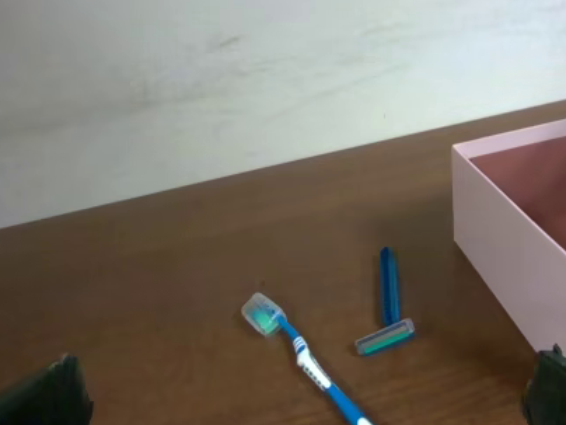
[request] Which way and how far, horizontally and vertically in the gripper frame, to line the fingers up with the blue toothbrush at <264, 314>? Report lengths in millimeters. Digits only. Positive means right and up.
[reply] [-36, -152]
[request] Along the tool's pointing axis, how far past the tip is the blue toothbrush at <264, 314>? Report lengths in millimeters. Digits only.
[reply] 214
